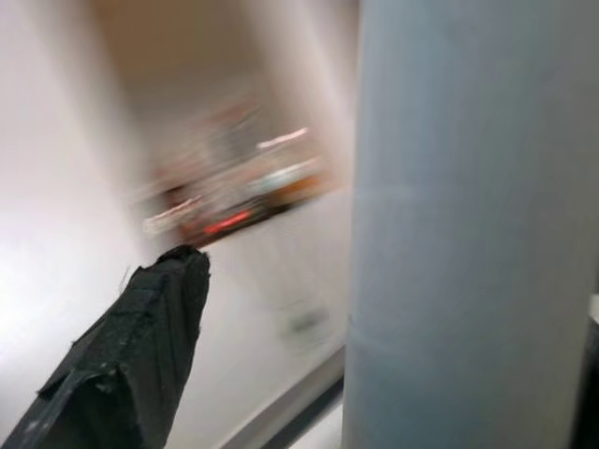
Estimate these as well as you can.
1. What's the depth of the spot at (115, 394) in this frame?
61 mm
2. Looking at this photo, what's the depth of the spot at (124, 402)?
62 mm
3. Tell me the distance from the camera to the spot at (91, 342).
67 mm
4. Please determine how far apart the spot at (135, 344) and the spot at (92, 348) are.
8 mm
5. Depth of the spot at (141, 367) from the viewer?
65 mm
